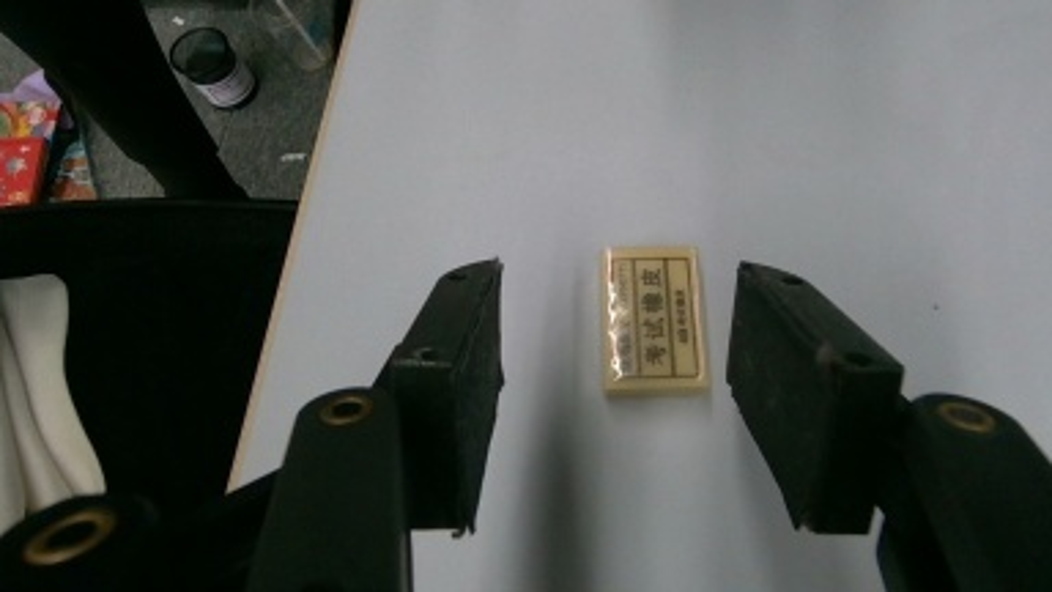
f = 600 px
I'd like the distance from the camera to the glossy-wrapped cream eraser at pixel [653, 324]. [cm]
Approximately 13.2 centimeters.
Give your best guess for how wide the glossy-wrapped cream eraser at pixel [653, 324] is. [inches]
0.8 inches, roughly.
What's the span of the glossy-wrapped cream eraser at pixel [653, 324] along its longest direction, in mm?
It measures roughly 32 millimeters.
